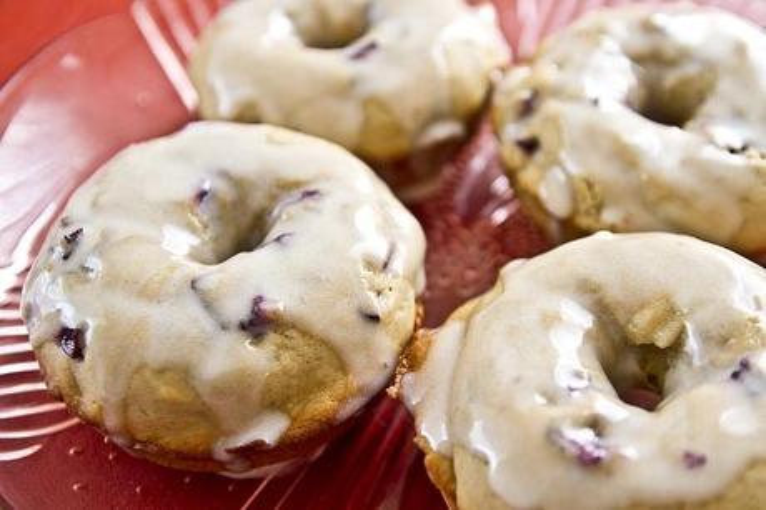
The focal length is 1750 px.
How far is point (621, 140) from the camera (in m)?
0.380
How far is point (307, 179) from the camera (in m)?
0.376
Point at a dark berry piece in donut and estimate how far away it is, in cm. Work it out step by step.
Pixel: (580, 444)
Endpoints: (548, 430), (608, 457)
Size in pixels = √((608 − 548)² + (457 − 430)²) = 66 px
Real size ≈ 1.2 cm
Depth = focal length × real size ÷ size in pixels = 1750 × 1.2 ÷ 66 = 31.8 cm
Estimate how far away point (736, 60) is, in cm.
39.5
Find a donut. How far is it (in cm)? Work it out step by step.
Pixel: (223, 295)
Endpoints: (34, 345), (423, 245)
Size in pixels = √((423 − 34)² + (345 − 245)²) = 402 px
Real size ≈ 8.2 cm
Depth = focal length × real size ÷ size in pixels = 1750 × 8.2 ÷ 402 = 35.7 cm
